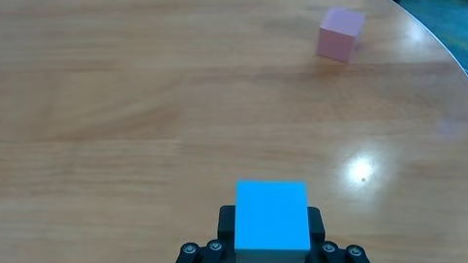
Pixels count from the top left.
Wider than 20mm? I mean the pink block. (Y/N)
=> Y
